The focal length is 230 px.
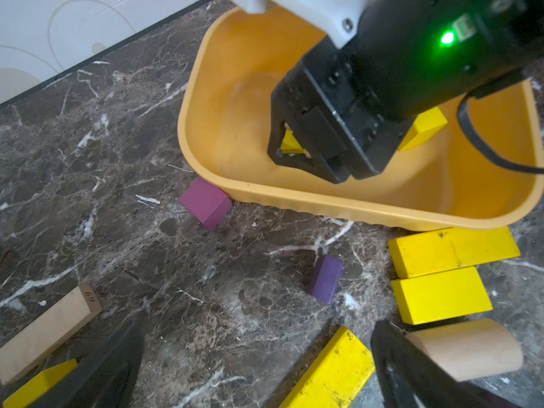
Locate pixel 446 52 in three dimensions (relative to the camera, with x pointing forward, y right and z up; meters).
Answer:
(0.087, 0.063, 0.051)

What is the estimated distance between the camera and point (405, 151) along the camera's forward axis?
0.746 feet

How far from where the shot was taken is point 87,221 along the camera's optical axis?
0.207m

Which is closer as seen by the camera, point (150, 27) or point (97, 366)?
point (97, 366)

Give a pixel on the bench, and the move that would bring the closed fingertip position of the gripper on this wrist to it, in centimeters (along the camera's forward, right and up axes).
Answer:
(110, 169), offset (12.7, -15.9, 8.2)

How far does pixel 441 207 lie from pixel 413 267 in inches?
2.47

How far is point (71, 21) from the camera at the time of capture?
25.8 cm

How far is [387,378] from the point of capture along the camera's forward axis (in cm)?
8.8

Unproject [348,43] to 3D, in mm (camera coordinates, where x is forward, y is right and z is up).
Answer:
(113, 37, 73)

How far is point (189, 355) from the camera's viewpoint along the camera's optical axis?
0.587ft

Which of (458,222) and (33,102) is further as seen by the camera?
(33,102)

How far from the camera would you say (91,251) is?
200 mm

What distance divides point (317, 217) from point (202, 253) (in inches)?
4.25

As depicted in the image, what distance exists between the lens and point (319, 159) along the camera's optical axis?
0.140 m

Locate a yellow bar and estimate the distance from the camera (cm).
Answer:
(332,371), 16.6 cm

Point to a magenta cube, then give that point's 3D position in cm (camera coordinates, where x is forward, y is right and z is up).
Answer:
(205, 203), at (18.3, -5.5, 0.1)

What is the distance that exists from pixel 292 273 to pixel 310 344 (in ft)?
0.169

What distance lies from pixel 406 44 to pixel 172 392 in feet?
0.807

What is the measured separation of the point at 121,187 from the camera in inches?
8.57
